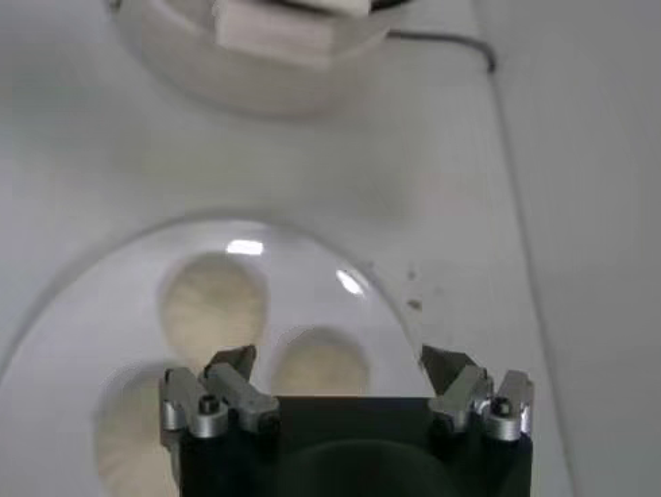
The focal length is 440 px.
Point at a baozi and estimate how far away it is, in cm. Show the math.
Position in the image: (317, 362)
Opposite edges: (277, 361), (367, 361)
Apparent size = 367 - 277 = 90 px
Physical size ≈ 7.6 cm
Distance from the camera = focal length * physical size / apparent size = 440 * 7.6 / 90 = 37.2 cm
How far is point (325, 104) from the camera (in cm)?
41.1
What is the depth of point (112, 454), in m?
0.310
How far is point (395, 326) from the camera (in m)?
0.382
